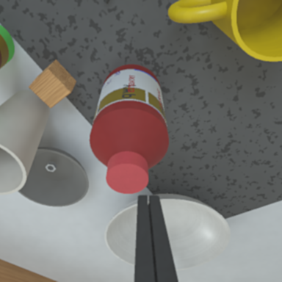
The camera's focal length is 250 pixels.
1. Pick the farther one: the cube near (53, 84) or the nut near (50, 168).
It would be the nut.
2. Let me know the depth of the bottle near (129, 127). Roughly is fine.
Somewhere near 19 cm.
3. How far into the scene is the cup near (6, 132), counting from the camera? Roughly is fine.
Maybe 21 cm.
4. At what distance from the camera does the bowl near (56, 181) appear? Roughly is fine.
Around 37 cm.
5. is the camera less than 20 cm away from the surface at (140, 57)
no
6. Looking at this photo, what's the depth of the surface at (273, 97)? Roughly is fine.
About 29 cm from the camera.
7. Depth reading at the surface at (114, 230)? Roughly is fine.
The surface at (114, 230) sits about 40 cm away.
